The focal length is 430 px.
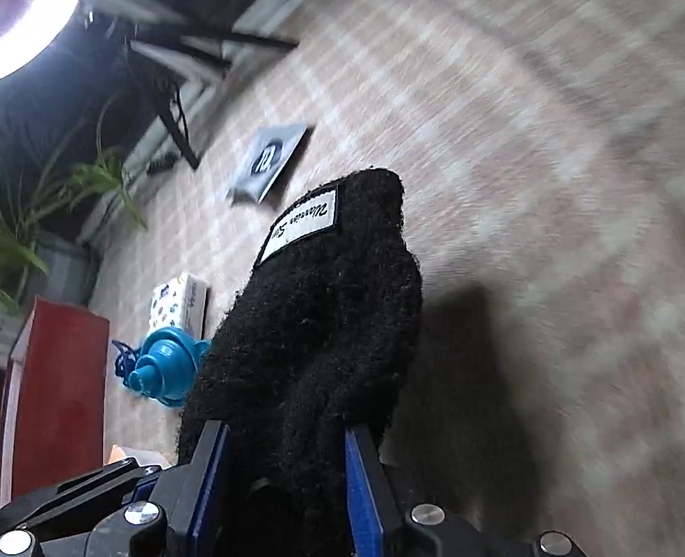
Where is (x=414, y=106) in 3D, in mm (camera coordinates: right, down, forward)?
(48, -109, 255)

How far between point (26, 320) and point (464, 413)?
536 millimetres

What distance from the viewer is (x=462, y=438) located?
6.60 inches

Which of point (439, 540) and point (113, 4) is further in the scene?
point (113, 4)

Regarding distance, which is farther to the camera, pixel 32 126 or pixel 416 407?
pixel 32 126

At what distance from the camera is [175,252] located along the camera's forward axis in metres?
0.409

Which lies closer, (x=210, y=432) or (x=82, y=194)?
(x=210, y=432)

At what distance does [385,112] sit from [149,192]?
395 mm

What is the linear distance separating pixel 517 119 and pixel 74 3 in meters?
0.378

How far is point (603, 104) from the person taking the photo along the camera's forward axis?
0.170 meters

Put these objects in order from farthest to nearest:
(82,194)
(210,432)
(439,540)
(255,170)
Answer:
1. (82,194)
2. (255,170)
3. (210,432)
4. (439,540)

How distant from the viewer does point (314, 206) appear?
0.179 meters

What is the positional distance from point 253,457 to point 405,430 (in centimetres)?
9.1

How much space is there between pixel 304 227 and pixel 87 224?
0.648m

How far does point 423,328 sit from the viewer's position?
200 millimetres

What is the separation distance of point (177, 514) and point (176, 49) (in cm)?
49.3

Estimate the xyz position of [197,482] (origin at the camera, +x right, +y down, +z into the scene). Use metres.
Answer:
(-0.031, 0.045, 0.084)

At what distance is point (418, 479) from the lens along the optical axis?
0.172m

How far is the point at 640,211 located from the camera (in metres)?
0.147

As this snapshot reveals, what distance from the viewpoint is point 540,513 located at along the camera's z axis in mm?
134

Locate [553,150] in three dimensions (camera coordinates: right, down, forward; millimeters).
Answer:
(103, -63, 184)

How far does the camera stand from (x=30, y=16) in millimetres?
265

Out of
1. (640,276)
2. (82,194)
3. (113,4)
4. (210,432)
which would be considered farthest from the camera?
(82,194)
